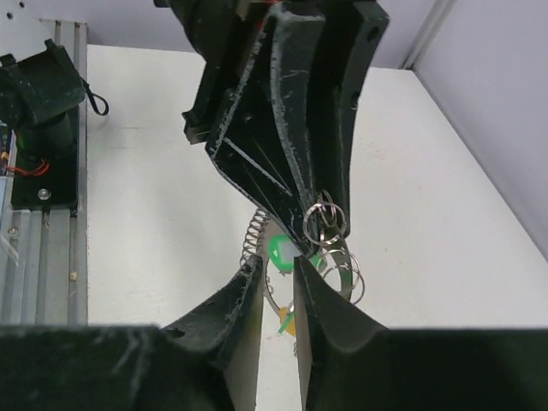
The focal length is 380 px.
The green tag @ (283, 254) appears at a camera distance of 23.7 cm.
Between the spot at (75, 310) and the spot at (512, 188), the one closer to the camera is the spot at (75, 310).
Looking through the camera, the spot at (64, 371) is about 3.2 cm away.
The z-distance from the camera to the spot at (267, 78) is 17.7 cm.
Of the spot at (229, 55) and the spot at (24, 94), the one with the larger depth is the spot at (24, 94).
The Euclidean distance from the green tag @ (283, 254) to the spot at (512, 188) measures 65.1 cm.
